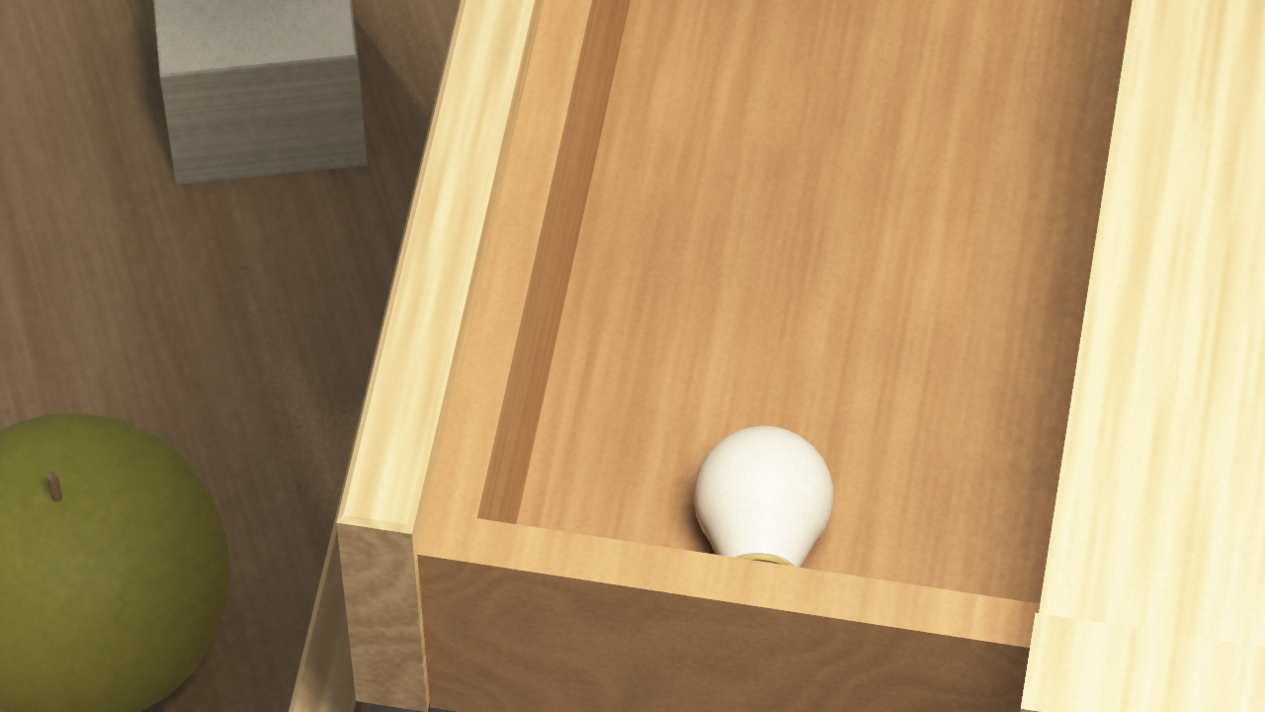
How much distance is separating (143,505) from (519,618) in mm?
382

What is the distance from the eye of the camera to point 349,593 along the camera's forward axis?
79.5 cm

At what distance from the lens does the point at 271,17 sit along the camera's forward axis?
125.8 centimetres

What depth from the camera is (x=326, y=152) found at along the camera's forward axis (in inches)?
50.62

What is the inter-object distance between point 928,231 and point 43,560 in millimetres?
346

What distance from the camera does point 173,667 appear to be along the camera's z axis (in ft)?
3.86

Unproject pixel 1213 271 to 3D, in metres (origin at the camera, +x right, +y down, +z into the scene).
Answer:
(0.090, -0.013, 0.776)

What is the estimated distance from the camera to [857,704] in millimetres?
801

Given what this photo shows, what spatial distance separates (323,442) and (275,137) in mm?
83

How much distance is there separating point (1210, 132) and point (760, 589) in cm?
10.2

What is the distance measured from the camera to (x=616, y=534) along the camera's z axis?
842 millimetres

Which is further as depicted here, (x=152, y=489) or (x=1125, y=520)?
(x=152, y=489)

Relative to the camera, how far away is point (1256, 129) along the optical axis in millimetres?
790

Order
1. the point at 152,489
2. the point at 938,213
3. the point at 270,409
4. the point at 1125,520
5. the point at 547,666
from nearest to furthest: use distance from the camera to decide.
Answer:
the point at 1125,520
the point at 547,666
the point at 938,213
the point at 152,489
the point at 270,409

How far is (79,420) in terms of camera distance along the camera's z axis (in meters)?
1.18

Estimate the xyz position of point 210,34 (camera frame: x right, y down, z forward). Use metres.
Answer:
(-0.106, -0.081, 1.255)

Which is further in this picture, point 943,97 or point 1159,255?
point 943,97
